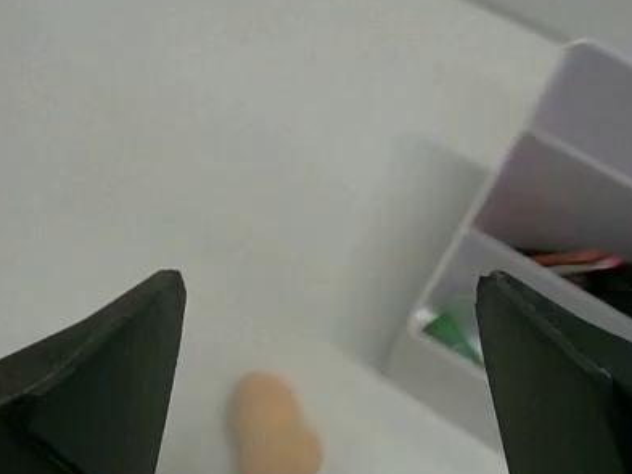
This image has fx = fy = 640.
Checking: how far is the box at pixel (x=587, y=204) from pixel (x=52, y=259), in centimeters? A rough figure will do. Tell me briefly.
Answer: From the box at pixel (x=587, y=204) to pixel (x=52, y=259) it is 28 cm.
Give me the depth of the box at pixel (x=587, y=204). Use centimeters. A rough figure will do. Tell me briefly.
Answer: The z-distance from the camera to the box at pixel (x=587, y=204) is 29 cm.
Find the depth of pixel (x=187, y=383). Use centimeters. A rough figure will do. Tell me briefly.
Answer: From the lens, pixel (x=187, y=383) is about 32 cm away.
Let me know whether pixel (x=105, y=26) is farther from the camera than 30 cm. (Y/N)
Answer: Y
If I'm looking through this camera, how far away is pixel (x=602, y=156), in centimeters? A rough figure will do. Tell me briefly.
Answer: The estimated depth of pixel (x=602, y=156) from the camera is 32 cm.
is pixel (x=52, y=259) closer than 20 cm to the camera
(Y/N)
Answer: N
